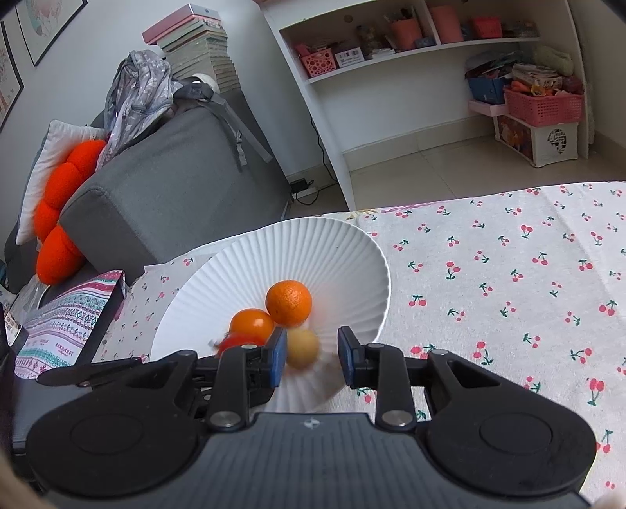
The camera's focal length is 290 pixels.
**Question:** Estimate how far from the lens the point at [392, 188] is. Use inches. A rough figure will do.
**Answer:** 39 inches

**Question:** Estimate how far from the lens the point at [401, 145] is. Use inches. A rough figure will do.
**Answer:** 44 inches

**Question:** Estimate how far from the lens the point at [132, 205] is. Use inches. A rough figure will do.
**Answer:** 16 inches

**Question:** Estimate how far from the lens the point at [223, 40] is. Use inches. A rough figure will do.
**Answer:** 31 inches

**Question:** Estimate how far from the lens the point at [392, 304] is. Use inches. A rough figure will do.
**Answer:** 9 inches

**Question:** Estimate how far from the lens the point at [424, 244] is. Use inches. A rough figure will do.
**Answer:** 10 inches

